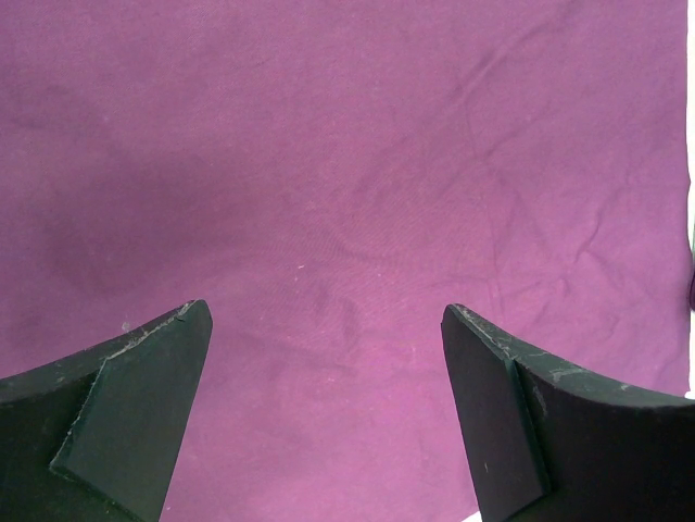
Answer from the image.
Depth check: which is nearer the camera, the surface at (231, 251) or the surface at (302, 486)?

The surface at (231, 251).

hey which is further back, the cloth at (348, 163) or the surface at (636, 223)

The surface at (636, 223).

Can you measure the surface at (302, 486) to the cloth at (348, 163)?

225 millimetres.

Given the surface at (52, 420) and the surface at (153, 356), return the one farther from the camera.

The surface at (153, 356).

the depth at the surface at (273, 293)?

259 millimetres.

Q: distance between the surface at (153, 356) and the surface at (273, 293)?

152 millimetres.

